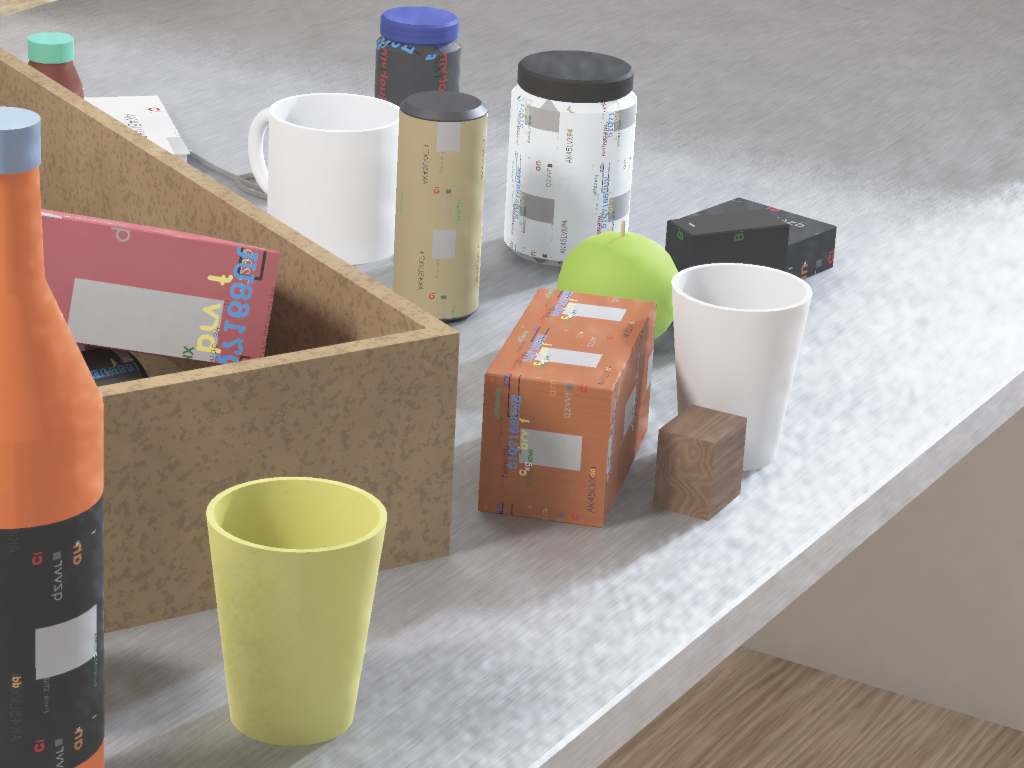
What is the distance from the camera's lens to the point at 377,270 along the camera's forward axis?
1816 mm

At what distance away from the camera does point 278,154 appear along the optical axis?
1812 mm

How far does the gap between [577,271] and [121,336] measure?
1.250ft

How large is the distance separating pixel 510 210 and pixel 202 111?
1.209 feet

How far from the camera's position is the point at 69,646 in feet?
3.657

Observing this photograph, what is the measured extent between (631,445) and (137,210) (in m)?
0.332

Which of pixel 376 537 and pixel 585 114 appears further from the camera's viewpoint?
pixel 585 114

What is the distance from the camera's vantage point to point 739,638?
141.2cm

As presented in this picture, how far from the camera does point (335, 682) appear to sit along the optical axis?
1.235m

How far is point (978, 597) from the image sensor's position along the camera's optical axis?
2850 mm

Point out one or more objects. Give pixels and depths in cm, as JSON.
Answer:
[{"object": "jar", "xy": [568, 152], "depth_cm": 180.5}, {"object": "box", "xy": [566, 407], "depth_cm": 144.9}]

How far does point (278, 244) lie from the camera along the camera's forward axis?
1.507m

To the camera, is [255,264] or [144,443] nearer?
[144,443]

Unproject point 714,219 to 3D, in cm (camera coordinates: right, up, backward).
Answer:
(12.4, 10.1, -174.5)

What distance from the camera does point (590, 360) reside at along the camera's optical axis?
58.11 inches

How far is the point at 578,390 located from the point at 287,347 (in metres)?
0.171

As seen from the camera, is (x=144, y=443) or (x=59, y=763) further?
(x=144, y=443)

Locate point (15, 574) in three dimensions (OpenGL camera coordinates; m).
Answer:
(-0.190, -0.073, -1.090)
